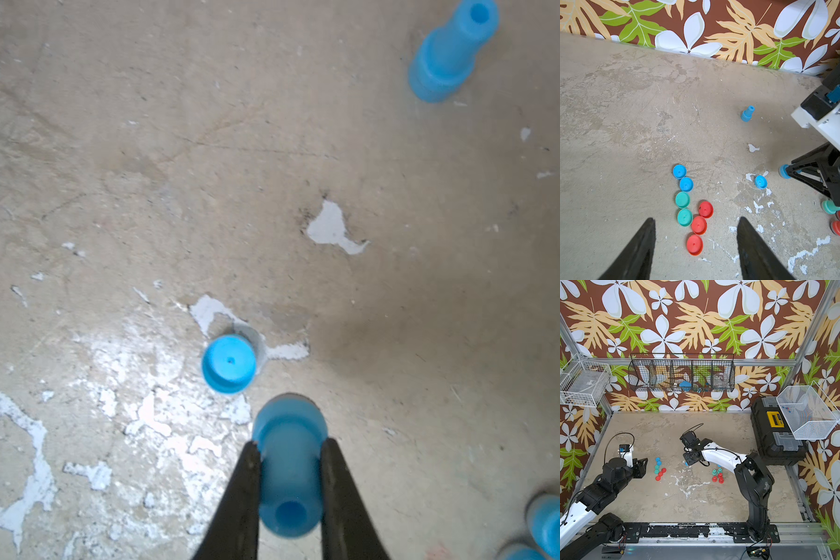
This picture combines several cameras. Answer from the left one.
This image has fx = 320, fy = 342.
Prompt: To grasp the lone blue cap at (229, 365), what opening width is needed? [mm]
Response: I'd say 27 millimetres.

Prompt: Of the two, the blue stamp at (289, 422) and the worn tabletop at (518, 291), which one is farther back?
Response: It's the worn tabletop.

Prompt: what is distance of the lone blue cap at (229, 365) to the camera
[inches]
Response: Its depth is about 6.1 inches.

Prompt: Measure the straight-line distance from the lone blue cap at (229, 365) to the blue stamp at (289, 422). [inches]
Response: Roughly 2.4 inches.

